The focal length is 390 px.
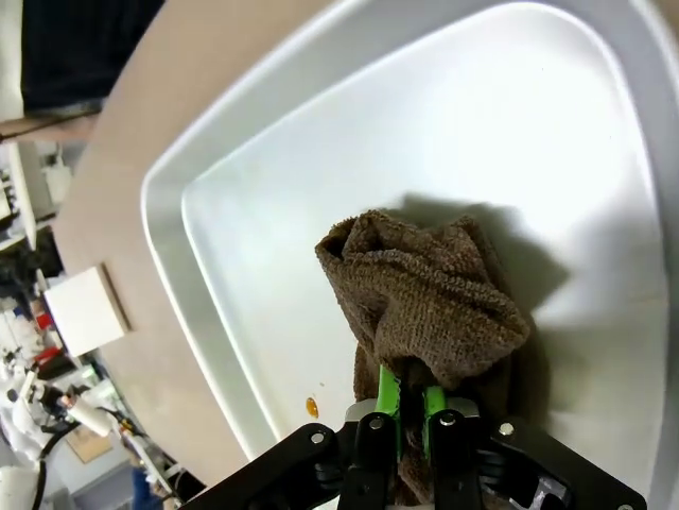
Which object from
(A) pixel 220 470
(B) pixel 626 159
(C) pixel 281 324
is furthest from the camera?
(A) pixel 220 470

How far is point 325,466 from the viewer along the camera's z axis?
9.0 centimetres

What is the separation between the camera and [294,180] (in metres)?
0.174

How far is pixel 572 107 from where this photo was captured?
0.090m

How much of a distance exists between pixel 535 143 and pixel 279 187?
0.389ft

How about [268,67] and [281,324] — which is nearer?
[268,67]

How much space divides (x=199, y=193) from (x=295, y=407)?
0.155 m

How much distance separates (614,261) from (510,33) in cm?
7.6

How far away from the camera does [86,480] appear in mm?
4203

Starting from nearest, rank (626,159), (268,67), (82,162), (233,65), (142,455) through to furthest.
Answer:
1. (626,159)
2. (268,67)
3. (233,65)
4. (82,162)
5. (142,455)

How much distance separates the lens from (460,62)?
0.107 meters

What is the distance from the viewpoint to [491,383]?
0.371 feet

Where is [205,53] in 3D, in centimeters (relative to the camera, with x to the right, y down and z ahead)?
(-7.1, -11.7, 18.3)

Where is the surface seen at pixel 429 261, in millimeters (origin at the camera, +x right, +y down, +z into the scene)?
(29, -1, 113)

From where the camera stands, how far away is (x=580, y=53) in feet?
0.268

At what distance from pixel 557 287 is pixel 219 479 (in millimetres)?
571

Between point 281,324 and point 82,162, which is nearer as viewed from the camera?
point 281,324

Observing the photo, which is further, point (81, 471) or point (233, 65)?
point (81, 471)

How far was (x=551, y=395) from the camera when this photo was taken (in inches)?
5.01

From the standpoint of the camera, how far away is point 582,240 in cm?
10.3

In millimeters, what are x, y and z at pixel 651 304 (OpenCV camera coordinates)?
(100, 12, 92)

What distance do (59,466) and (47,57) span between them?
231.93 inches

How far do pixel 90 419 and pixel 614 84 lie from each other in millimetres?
896
